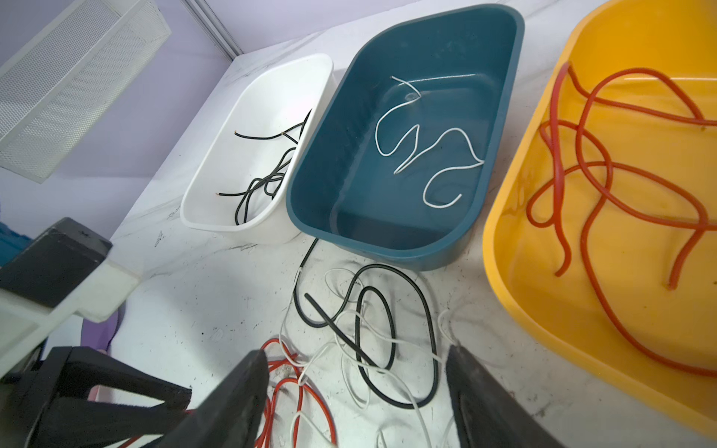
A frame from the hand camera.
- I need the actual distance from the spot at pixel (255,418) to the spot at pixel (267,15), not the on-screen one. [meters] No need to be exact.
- 0.71 m
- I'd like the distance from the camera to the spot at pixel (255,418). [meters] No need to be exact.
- 0.09 m
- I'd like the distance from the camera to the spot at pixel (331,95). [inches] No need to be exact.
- 12 in
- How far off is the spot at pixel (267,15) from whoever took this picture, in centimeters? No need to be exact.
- 57 cm
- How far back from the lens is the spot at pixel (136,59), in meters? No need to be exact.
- 0.43 m
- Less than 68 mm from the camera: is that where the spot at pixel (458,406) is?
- No
